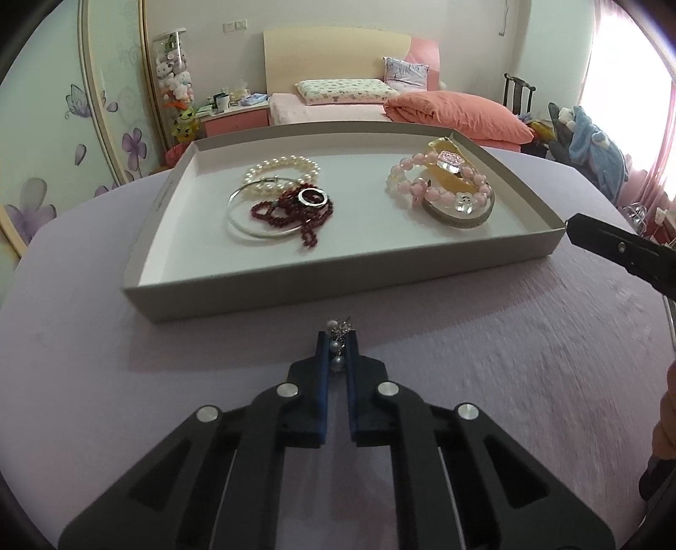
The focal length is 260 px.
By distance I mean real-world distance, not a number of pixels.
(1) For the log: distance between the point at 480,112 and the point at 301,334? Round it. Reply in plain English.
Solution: Measured in 3D, the distance from the point at 480,112 to the point at 301,334 is 52 inches.
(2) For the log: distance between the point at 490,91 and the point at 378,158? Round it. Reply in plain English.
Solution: Measured in 3D, the distance from the point at 490,91 to the point at 378,158 is 117 inches.
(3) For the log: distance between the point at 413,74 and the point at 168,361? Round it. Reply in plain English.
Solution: Measured in 3D, the distance from the point at 413,74 to the point at 168,361 is 90 inches.
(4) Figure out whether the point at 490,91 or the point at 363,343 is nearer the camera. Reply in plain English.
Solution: The point at 363,343 and the point at 490,91 differ in depth, and the closer of them is the point at 363,343.
